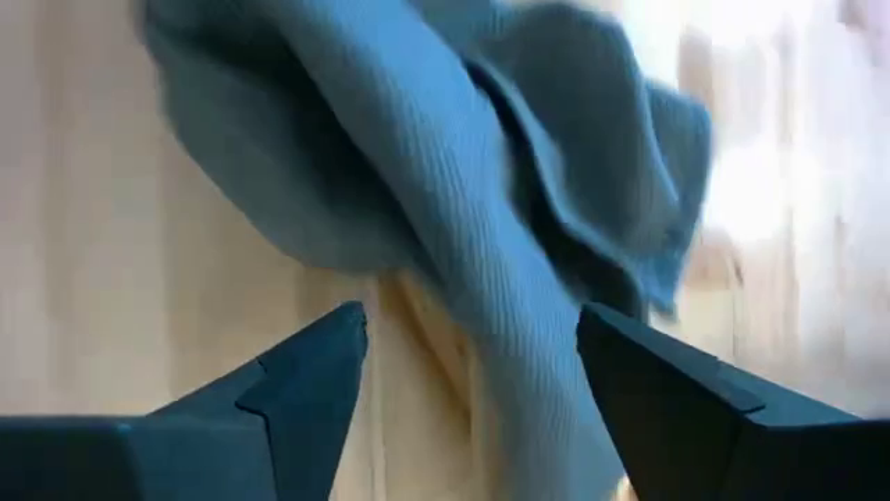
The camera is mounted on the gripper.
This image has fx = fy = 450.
[request] Up or down relative to the camera picture to get the arm pointing at the towel at (459,181)?
A) down
B) up
[reply] B)
[request] Estimate how much forward motion is left before the fingertips draw even with the towel at (459,181).
A) 3 cm
B) 6 cm
[reply] B)
